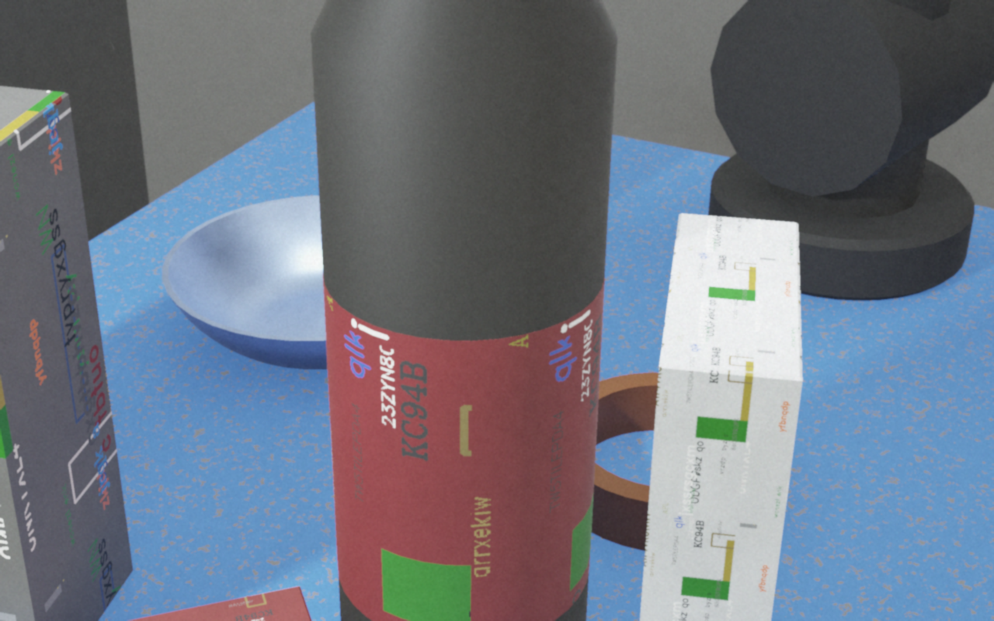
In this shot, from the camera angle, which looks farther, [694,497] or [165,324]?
[165,324]

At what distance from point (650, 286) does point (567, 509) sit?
1.054ft

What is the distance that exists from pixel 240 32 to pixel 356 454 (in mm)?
3394

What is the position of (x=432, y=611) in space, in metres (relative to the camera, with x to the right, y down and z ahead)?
(-0.021, 0.097, 0.485)

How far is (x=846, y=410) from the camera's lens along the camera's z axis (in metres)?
0.688

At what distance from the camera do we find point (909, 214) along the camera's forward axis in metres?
0.788

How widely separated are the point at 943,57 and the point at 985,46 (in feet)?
0.161

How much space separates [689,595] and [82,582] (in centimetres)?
23.5

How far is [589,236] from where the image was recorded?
0.441m

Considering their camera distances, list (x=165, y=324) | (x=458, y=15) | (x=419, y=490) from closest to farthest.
(x=458, y=15) → (x=419, y=490) → (x=165, y=324)

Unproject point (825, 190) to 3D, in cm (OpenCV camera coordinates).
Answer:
(16.5, -6.0, 75.8)

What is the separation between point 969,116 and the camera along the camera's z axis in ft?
10.862

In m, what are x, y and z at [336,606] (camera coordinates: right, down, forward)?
(-0.060, 0.111, 0.567)

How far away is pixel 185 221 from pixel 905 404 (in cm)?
40.6

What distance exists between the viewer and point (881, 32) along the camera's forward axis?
0.708m

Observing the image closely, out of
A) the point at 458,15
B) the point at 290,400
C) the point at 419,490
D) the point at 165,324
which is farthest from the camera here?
the point at 165,324

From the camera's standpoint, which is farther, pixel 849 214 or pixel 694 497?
pixel 849 214

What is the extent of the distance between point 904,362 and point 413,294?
370 mm

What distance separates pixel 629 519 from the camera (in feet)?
1.946

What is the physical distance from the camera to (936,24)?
2.431 feet

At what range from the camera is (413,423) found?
45.1 centimetres

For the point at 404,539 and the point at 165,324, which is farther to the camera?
the point at 165,324

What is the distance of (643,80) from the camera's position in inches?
137.07
